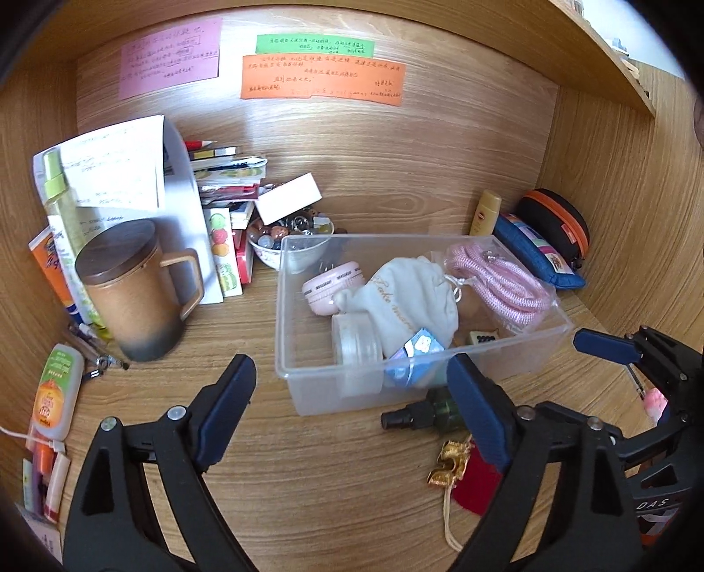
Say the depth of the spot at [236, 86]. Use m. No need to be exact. 0.24 metres
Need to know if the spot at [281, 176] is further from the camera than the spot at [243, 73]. Yep
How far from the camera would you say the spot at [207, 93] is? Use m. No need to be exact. 0.23 metres
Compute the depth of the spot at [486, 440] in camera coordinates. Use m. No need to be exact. 0.07 metres
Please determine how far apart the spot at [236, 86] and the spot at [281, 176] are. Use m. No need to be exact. 0.14 metres
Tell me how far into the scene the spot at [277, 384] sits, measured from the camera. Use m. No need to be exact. 0.22 metres
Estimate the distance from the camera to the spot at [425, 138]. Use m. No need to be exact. 0.34 metres
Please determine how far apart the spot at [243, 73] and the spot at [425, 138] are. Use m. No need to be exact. 0.26 metres
